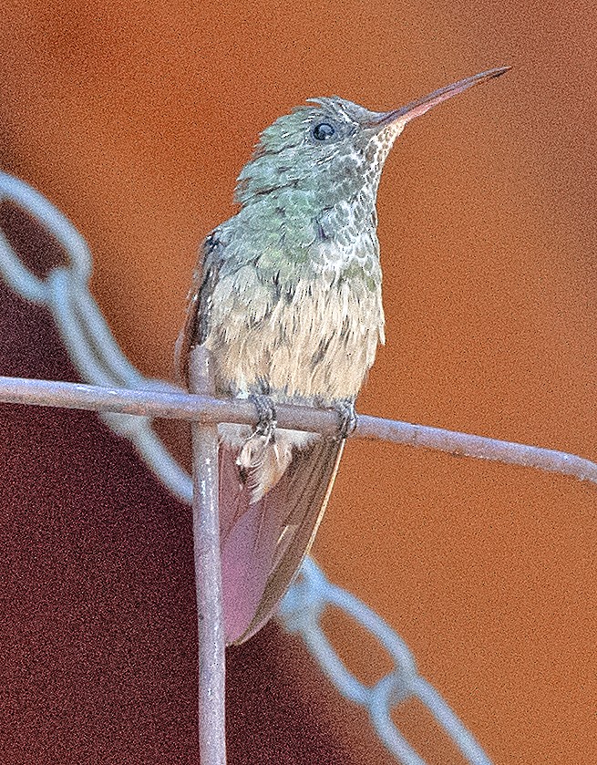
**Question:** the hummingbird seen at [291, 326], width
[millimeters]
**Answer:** 27mm

